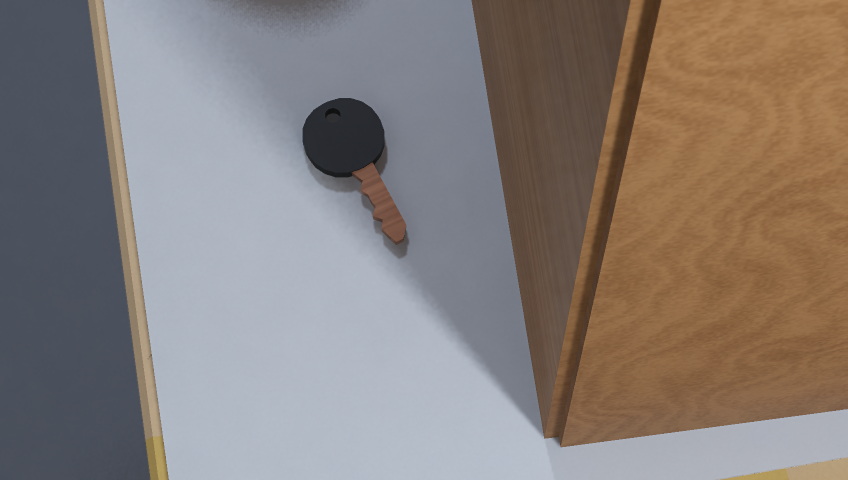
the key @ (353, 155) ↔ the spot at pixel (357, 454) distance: 7.6 cm
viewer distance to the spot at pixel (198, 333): 50.8 cm
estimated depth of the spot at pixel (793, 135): 34.3 cm
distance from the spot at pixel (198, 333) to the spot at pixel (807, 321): 15.3 cm
